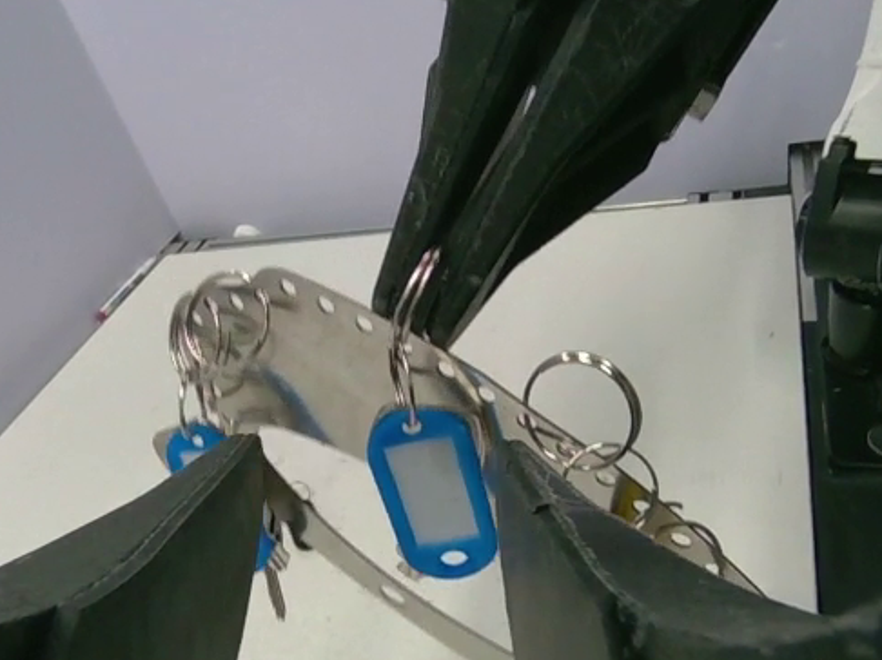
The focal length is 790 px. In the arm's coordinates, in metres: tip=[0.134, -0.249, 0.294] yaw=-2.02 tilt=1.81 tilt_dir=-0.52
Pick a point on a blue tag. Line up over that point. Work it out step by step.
Blue tag: pixel (427, 470)
Spot straight below the gripper: (402, 515)
Gap right in the picture ≈ 0.007 m
Gap up in the picture ≈ 0.006 m
Picture right, in the arm's axes = (cos(yaw), sin(yaw)) = (cos(-2.02), sin(-2.02)) = (-0.434, -0.901)
Picture up, in the arm's axes = (-sin(yaw), cos(yaw)) = (0.901, -0.434)
Move = gap right × picture right + gap up × picture up = 0.007 × (-0.434, -0.901) + 0.006 × (0.901, -0.434) = (0.002, -0.009) m
Goal = tip + move = (0.134, -0.249) + (0.002, -0.009) = (0.136, -0.258) m
Distance to move = √(0.002² + (-0.009)²) = 0.009 m
Lined up to begin with (within 0.02 m)? 0.009 < 0.02, so yes
